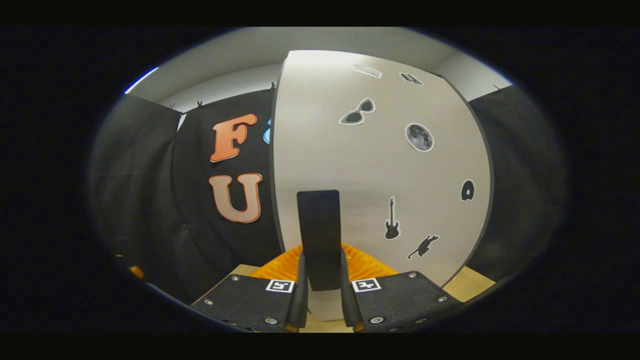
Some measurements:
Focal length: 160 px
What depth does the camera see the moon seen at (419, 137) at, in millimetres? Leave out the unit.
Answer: 177
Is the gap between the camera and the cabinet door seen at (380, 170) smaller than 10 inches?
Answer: Yes
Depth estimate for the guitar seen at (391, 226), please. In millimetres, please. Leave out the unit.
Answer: 179
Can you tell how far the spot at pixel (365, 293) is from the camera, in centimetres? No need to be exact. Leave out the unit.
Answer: 6
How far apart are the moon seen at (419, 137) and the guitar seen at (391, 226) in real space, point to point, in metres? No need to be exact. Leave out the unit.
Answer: 0.14
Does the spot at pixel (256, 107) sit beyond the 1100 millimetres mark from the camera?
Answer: No
